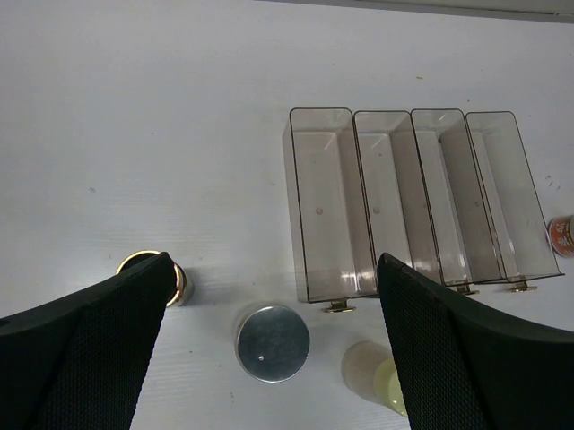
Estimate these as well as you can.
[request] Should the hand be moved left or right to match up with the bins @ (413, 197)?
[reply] right
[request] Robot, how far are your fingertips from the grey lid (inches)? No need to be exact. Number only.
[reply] 6
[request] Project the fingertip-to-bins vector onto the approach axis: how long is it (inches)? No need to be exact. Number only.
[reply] 10
